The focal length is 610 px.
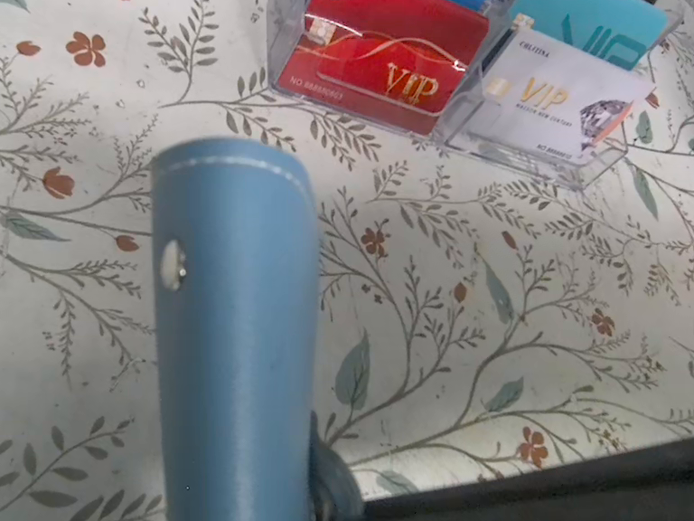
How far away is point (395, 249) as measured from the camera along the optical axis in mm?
283

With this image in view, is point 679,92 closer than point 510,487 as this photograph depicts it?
No

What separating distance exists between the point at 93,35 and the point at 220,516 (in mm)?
218

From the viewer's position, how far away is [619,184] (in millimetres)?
405

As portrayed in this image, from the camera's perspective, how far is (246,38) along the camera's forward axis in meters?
0.282

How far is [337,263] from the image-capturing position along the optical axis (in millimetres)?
261

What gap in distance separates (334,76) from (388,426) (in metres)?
0.145

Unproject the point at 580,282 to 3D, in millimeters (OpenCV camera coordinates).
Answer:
(117, 11, 346)

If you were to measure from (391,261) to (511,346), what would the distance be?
6.9 centimetres

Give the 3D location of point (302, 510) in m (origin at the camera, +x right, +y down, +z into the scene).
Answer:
(-0.007, 0.032, 0.084)

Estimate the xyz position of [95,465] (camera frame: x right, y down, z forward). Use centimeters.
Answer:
(-7.8, 5.9, 17.5)

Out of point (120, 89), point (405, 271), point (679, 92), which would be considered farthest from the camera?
point (679, 92)

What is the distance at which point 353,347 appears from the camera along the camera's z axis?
0.248 meters

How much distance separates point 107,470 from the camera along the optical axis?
0.177m

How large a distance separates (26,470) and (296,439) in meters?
0.125

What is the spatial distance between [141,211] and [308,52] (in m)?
0.105

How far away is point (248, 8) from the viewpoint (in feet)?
0.954

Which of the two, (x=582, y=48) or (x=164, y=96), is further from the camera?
(x=582, y=48)

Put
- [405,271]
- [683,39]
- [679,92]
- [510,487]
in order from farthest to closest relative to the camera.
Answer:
[683,39] → [679,92] → [405,271] → [510,487]

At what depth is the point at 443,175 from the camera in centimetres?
32.0

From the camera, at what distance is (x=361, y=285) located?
26.3 cm

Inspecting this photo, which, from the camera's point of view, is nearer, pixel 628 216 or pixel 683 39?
pixel 628 216

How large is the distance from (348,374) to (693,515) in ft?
0.537
